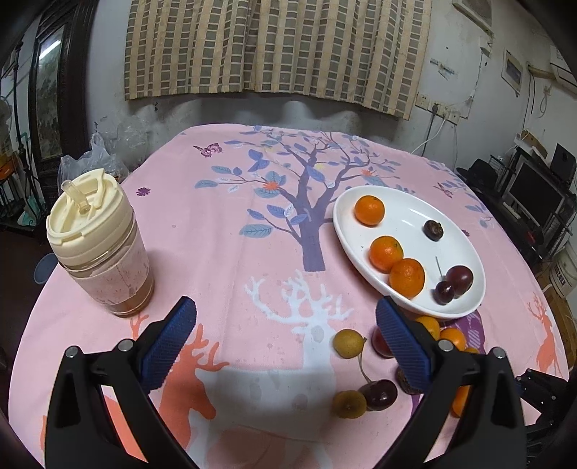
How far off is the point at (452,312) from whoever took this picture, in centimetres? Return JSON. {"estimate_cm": 19.3}
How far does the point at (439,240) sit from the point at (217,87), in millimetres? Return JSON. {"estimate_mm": 920}
